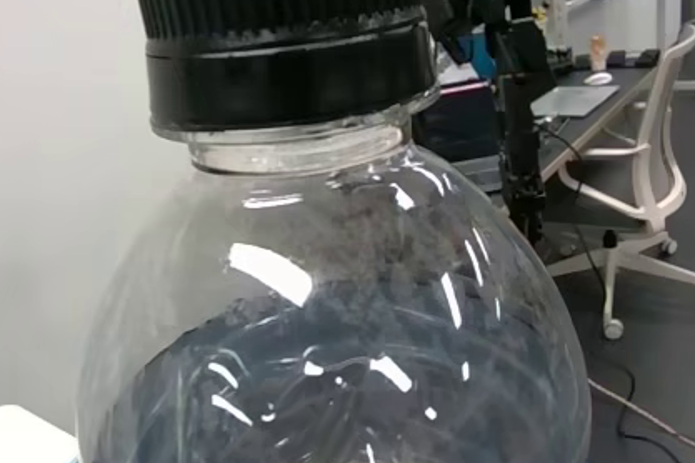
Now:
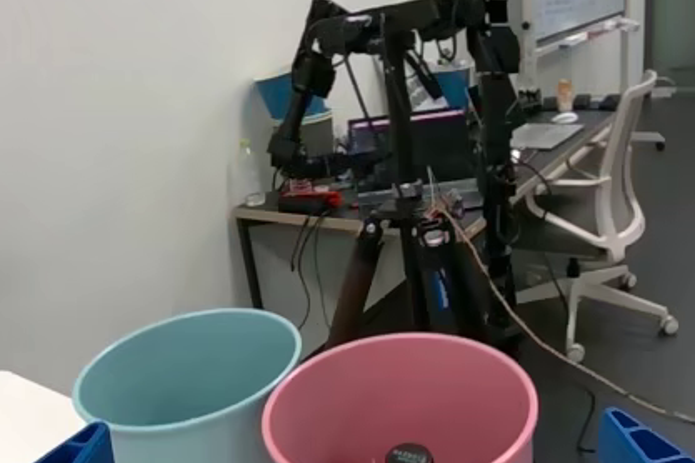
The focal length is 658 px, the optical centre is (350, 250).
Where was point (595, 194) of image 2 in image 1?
[633, 162]
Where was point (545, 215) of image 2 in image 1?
[580, 187]
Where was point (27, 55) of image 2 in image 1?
[25, 54]
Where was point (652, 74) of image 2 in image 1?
[693, 29]
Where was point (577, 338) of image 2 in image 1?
[615, 314]
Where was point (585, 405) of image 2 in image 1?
[625, 386]
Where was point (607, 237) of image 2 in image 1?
[646, 208]
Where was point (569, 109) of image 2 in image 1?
[602, 68]
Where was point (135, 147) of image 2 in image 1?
[145, 140]
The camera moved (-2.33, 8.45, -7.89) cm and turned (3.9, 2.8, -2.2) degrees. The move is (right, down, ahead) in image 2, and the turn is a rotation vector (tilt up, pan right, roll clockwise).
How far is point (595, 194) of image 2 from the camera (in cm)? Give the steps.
In image 1: (633, 162)
Lens distortion: small
Without the rotation = (633, 162) rotated by (-3.9, -2.8, 2.2) degrees = (596, 219)
Disparity in y = 219 - 194 = 25 px
Pixels from centre = 219 - 250 = -31 px
Depth = (focal length · move down - pixels from centre · move ahead) / disparity = (658 · 8.45 - (-31) · (-7.89)) / 25 = (5560.1 - 244.59) / 25 = 5315.51 / 25 = 212.6 cm
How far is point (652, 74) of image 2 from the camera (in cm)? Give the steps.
In image 1: (693, 29)
Lens distortion: small
Without the rotation = (693, 29) rotated by (-3.9, -2.8, 2.2) degrees = (654, 94)
Disparity in y = 94 - 74 = 20 px
Pixels from centre = 94 - 250 = -156 px
Depth = (focal length · move down - pixels from centre · move ahead) / disparity = (658 · 8.45 - (-156) · (-7.89)) / 20 = (5560.1 - 1230.84) / 20 = 4329.26 / 20 = 216.5 cm
